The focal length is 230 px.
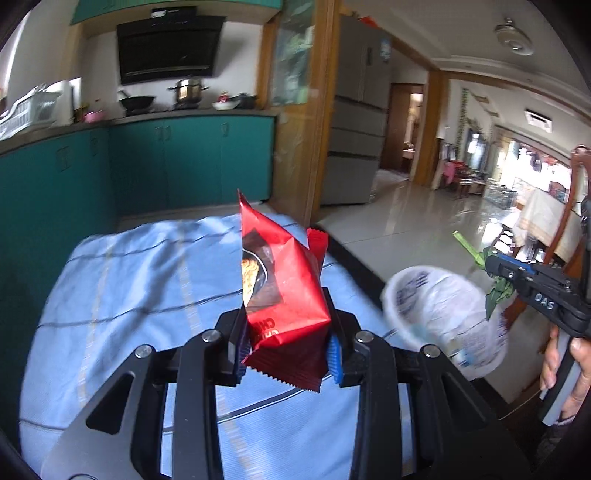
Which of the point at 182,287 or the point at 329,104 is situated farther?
the point at 329,104

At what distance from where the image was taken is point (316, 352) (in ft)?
0.279

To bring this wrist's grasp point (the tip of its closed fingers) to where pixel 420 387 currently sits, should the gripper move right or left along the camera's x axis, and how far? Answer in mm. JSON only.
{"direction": "right", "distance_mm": 45}

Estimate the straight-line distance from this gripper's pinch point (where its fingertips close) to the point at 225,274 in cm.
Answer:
23.1

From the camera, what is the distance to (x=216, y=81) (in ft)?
5.392

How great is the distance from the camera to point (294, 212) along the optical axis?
1564 millimetres

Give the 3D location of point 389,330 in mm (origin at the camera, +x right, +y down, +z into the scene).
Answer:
(136, 123, 262)

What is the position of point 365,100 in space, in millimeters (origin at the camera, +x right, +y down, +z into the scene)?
(686, -1179, 1619)

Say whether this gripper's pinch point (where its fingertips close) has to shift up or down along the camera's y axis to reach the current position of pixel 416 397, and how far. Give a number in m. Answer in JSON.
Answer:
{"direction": "down", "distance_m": 0.019}

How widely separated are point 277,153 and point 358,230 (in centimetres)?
86.2

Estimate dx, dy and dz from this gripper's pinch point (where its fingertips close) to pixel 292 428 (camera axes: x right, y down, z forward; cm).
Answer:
(0.6, 13.7, 2.0)

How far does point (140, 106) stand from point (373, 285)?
2019mm

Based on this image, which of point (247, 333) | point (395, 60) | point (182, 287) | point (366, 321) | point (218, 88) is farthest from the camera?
point (395, 60)

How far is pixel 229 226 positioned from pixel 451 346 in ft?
1.746

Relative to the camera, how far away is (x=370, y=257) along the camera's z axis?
1364mm

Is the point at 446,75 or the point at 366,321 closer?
the point at 366,321

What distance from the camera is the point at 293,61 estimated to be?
4.127ft

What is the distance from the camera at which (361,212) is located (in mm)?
2032

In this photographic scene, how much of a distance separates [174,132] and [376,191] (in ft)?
8.020

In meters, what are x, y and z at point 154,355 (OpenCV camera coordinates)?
(-0.047, 0.042, 0.063)

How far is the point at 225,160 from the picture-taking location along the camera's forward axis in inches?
62.75

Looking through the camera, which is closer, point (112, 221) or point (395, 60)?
point (112, 221)

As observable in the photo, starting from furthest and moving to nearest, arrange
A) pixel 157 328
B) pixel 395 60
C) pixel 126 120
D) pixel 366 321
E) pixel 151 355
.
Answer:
pixel 395 60
pixel 126 120
pixel 366 321
pixel 157 328
pixel 151 355

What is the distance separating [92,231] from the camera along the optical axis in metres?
0.900

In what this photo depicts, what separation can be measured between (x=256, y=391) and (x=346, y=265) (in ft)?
3.697

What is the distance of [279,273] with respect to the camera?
95 millimetres

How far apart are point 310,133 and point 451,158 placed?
3807 mm
